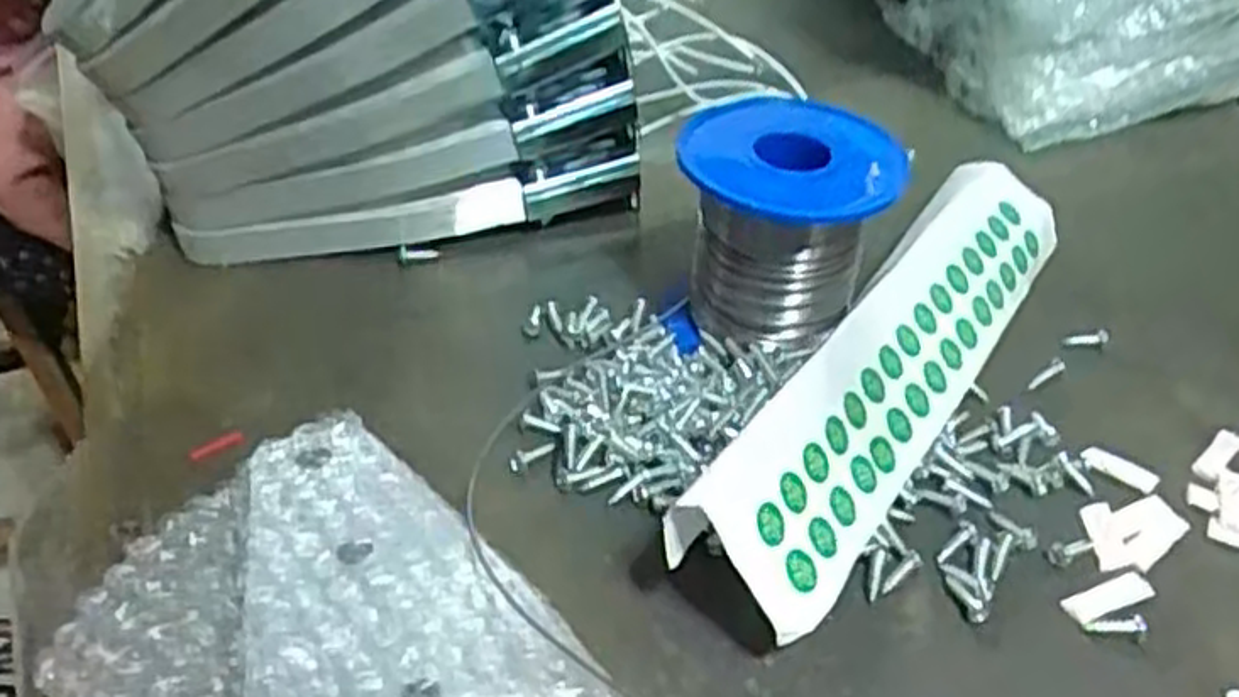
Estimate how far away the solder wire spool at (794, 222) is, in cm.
32.6
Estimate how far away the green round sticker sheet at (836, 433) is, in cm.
31.3
